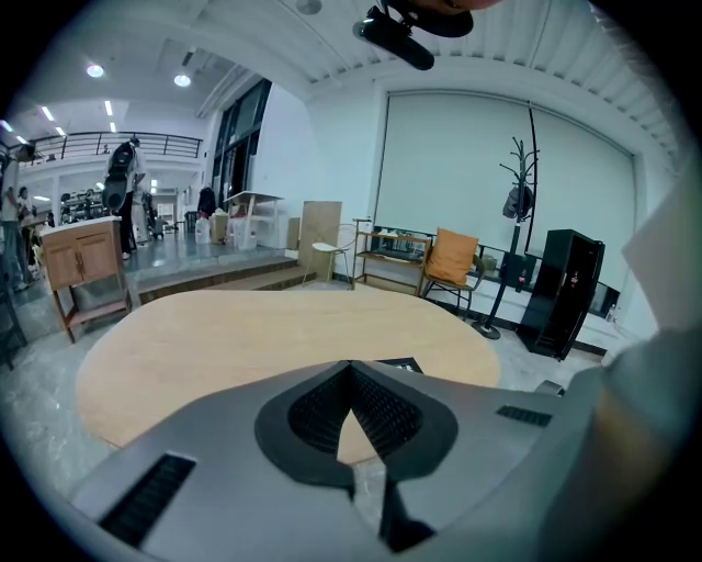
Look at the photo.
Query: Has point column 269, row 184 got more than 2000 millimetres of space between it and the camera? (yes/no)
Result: Yes.
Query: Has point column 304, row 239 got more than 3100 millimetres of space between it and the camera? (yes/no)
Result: No.
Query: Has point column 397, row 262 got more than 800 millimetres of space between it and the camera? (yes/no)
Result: Yes.
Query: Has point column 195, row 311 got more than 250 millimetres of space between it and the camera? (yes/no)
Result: Yes.
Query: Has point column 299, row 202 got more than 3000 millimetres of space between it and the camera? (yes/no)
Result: No.
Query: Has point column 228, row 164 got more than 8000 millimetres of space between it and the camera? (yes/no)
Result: No.
